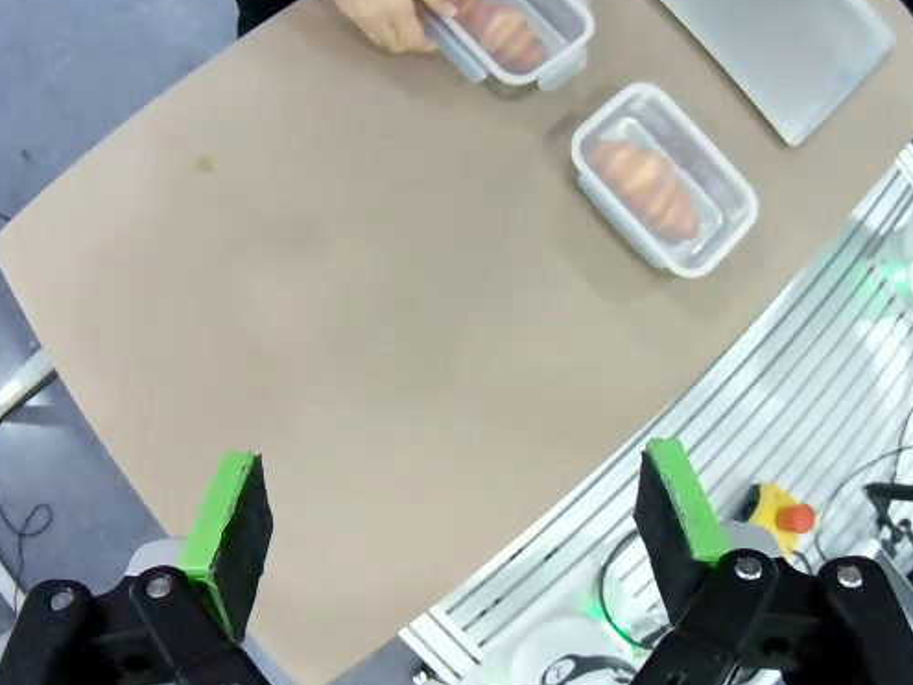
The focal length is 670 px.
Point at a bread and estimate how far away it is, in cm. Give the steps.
Pixel: (644, 180)
Edge pixels: (604, 140), (696, 233)
Size in the image = √((696 − 604)² + (233 − 140)²) = 131 px
True size ≈ 13.9 cm
Distance = focal length × true size / size in the image = 670 × 13.9 / 131 = 71.1 cm
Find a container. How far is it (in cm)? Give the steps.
Pixel: (640, 119)
Edge pixels: (596, 110), (726, 255)
Size in the image = √((726 − 596)² + (255 − 110)²) = 195 px
True size ≈ 19.6 cm
Distance = focal length × true size / size in the image = 670 × 19.6 / 195 = 67.3 cm
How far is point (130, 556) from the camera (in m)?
1.358
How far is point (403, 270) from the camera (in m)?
0.658
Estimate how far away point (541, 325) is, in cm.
66.1
